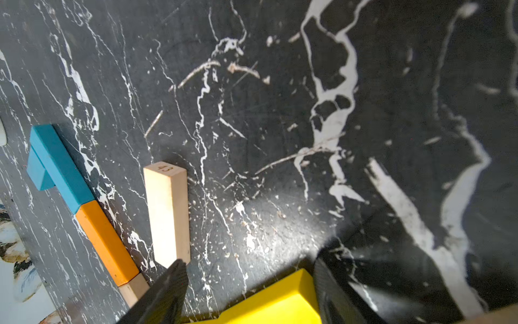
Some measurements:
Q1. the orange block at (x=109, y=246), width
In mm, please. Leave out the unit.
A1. 28

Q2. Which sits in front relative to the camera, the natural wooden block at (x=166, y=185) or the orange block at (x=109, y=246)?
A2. natural wooden block

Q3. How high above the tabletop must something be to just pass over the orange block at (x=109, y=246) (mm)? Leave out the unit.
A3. 16

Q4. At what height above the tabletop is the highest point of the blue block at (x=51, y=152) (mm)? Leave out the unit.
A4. 16

